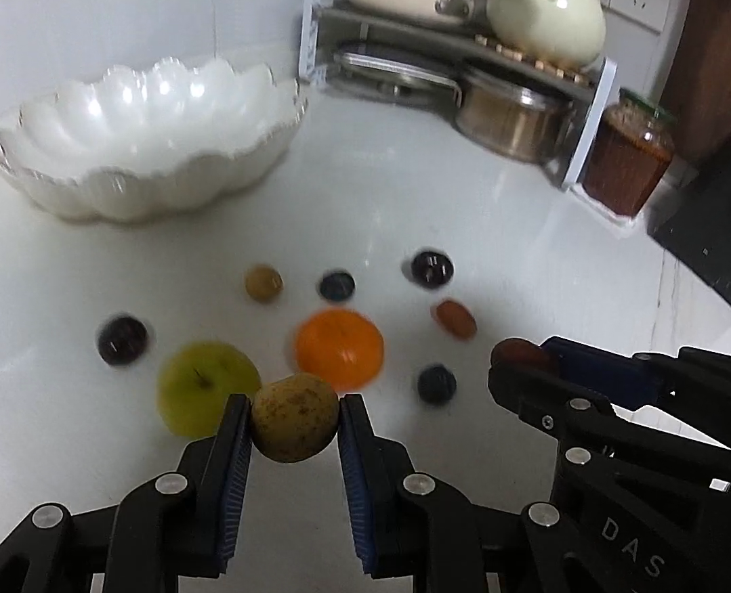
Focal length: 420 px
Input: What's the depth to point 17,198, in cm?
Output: The depth is 29 centimeters.
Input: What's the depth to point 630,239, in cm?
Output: The depth is 42 centimeters.
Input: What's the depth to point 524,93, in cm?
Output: The depth is 42 centimeters.
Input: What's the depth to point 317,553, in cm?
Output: The depth is 16 centimeters.
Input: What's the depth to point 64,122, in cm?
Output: The depth is 32 centimeters.
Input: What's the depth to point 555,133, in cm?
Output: The depth is 47 centimeters.
